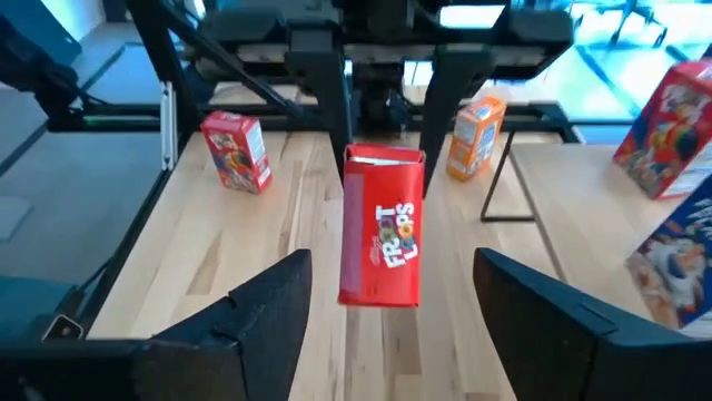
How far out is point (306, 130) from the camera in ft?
2.37

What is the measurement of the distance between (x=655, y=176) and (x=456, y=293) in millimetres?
259

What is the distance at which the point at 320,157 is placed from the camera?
0.67 metres

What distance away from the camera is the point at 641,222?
36.8 cm

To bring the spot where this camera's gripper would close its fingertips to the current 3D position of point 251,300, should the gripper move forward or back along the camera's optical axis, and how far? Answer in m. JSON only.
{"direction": "back", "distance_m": 0.037}

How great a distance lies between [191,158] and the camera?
66.5 centimetres

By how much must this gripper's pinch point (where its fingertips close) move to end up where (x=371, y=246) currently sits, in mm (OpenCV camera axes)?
(-6, 2, 54)

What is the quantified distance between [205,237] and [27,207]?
1608mm

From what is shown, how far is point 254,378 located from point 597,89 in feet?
9.98

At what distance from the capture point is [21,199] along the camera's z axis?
63.36 inches

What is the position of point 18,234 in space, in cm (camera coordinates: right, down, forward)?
(-139.2, 13.4, 144.5)

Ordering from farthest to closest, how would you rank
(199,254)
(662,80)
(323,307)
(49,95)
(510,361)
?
1. (49,95)
2. (199,254)
3. (323,307)
4. (662,80)
5. (510,361)

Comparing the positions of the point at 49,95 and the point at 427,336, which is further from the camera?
the point at 49,95

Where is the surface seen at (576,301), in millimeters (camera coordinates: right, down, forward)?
(42, 20, 71)

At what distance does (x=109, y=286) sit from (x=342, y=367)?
0.34 meters

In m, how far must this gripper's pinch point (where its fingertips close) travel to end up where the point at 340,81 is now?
0.11

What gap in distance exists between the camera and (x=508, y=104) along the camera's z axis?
751 millimetres

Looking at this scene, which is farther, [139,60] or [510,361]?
[139,60]

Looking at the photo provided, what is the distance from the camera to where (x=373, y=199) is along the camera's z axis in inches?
6.37

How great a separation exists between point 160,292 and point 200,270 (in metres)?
0.06

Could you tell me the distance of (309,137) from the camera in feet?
2.32

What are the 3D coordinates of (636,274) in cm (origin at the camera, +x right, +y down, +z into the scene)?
(24.5, 6.5, 31.8)

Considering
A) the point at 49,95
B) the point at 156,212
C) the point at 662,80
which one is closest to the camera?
the point at 662,80

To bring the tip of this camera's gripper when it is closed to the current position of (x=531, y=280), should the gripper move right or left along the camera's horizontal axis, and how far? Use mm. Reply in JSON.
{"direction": "right", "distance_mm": 28}

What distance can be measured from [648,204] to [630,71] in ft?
9.89

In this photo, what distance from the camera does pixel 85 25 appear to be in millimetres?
3181
